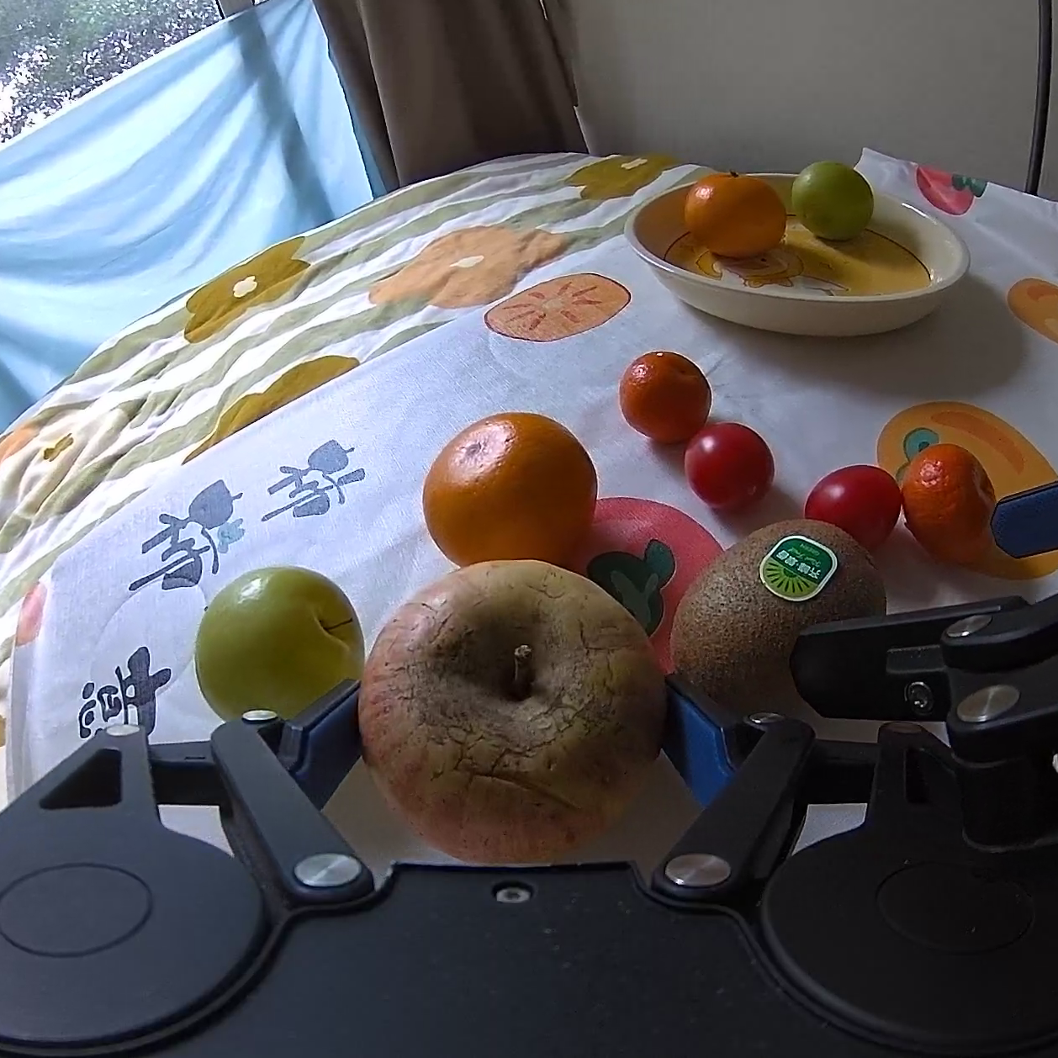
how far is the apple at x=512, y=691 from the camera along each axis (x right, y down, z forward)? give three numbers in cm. 0.0, 2.9, 12.4
